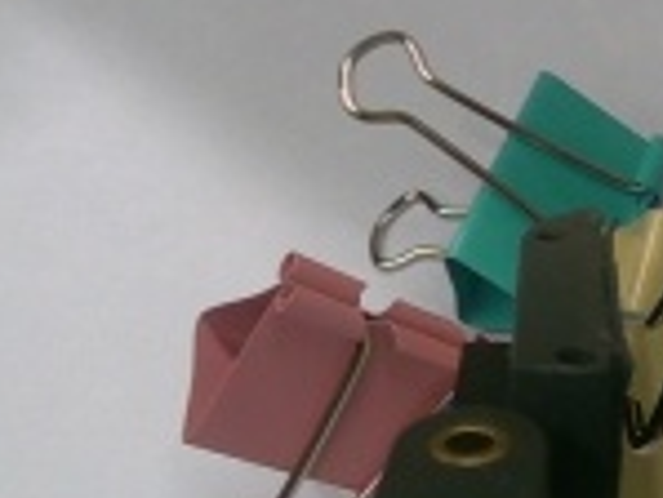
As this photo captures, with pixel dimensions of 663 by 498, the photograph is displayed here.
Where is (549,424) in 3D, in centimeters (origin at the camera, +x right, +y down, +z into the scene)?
(1.7, 1.4, 7.5)

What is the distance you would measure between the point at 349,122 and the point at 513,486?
156mm

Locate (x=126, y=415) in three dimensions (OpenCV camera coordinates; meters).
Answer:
(-0.035, 0.030, 0.187)

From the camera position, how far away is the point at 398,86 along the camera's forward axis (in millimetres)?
215

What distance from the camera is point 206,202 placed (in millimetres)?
217

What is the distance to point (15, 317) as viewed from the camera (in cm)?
21.9

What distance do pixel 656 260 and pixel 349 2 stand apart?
5.97 inches

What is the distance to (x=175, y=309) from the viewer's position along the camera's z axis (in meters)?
0.199

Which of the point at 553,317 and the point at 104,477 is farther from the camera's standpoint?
the point at 104,477

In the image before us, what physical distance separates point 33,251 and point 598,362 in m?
0.178

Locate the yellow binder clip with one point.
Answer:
(647, 322)

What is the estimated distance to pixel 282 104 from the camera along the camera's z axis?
0.751 feet

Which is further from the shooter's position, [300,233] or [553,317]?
[300,233]

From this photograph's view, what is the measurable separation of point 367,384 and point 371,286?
2.23 inches

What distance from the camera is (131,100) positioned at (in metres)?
0.256

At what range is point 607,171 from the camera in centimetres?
15.6

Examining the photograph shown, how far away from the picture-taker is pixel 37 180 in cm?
24.9
